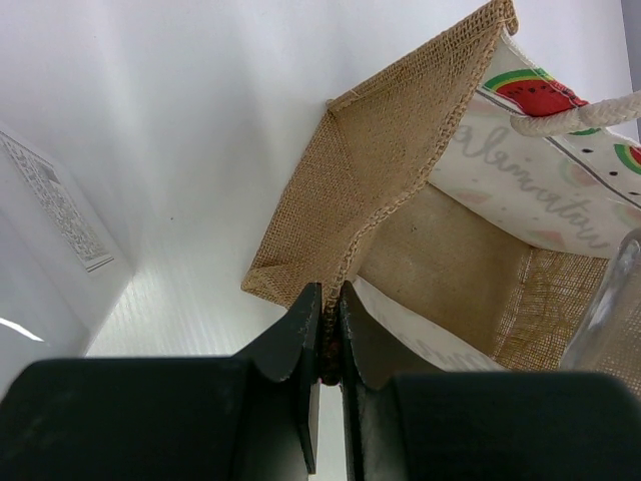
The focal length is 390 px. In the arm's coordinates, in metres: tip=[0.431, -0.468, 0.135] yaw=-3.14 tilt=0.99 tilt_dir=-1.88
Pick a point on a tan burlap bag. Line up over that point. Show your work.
Tan burlap bag: pixel (324, 227)
Where the gripper would land: (264, 280)
Error right in the image ~ 0.029 m
Error up in the image ~ 0.031 m
Image right, in the arm's axes = (cos(yaw), sin(yaw)) = (cos(-3.14), sin(-3.14)) = (-1.000, -0.002)
Image up, in the arm's axes = (-sin(yaw), cos(yaw)) = (0.002, -1.000)
Move = error right * image right + error up * image up = 0.029 * (-1.000, -0.002) + 0.031 * (0.002, -1.000) = (-0.029, -0.031) m
Target = tip + move = (0.431, -0.468) + (-0.029, -0.031) = (0.402, -0.499) m
Distance to move = sqrt((-0.029)**2 + (-0.031)**2) = 0.042 m
Lined up before the move (within 0.02 m)? 0.042 >= 0.02, so no
